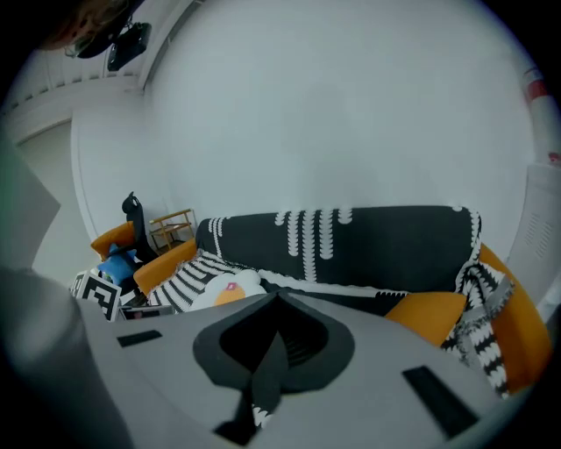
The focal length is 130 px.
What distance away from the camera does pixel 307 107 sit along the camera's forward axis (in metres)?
0.353

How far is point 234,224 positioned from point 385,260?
0.692m

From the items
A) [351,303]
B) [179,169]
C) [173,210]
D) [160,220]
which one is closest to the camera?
[351,303]

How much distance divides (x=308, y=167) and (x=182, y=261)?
992 millimetres

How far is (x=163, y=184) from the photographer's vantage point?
1184mm

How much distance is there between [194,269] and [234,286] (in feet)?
1.550

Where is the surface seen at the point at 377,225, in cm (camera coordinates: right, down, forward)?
(28.9, -0.5, 35.0)

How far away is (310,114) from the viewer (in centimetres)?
36.0

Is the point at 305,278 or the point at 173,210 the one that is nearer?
the point at 305,278

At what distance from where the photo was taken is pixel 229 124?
520 mm

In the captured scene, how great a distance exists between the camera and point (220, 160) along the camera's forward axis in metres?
0.640

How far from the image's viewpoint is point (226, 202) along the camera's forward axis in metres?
0.742

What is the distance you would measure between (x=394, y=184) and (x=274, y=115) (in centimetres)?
48.7

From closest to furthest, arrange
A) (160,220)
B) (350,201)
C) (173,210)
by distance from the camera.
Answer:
(350,201) → (160,220) → (173,210)

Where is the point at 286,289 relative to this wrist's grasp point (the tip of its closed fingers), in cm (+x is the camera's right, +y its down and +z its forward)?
(2.5, 19.9, 39.8)

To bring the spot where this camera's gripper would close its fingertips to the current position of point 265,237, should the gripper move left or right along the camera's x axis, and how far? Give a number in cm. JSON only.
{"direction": "left", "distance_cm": 6.7}

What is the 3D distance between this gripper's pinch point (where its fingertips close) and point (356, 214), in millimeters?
390

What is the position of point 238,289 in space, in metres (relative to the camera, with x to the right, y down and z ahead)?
(-0.168, 0.244, 0.478)

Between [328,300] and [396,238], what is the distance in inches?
11.53

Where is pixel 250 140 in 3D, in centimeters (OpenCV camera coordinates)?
(-13.8, -38.0, 51.0)

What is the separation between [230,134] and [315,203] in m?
0.522

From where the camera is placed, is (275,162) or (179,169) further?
(179,169)

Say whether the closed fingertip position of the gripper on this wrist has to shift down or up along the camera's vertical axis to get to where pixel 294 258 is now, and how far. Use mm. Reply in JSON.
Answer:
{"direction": "down", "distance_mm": 69}

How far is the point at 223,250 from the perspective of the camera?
789mm

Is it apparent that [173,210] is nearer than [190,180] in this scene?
No

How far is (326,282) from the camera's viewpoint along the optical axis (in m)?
0.469

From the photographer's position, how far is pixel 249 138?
19.94 inches
